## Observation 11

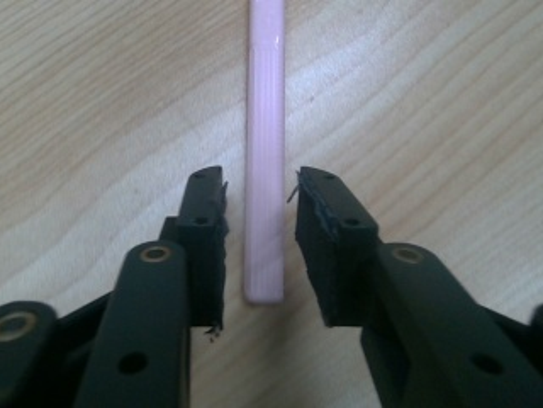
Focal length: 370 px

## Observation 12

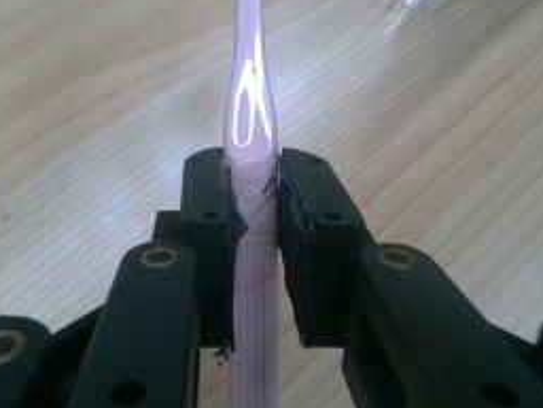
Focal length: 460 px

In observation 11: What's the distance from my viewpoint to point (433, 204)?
It's roughly 136 millimeters from the lens.
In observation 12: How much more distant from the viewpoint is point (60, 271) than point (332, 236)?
About 77 millimeters further away.
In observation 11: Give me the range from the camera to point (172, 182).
I'd estimate 126 millimeters.
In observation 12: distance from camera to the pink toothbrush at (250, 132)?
Its depth is about 98 millimeters.
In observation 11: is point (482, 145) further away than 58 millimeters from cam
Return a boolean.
True
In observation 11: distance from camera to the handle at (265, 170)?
129 millimeters from the camera.
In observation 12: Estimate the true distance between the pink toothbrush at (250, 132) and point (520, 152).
roughly 145 millimeters
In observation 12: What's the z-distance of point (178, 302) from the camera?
It's about 65 millimeters away.
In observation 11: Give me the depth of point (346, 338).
It's about 126 millimeters away.
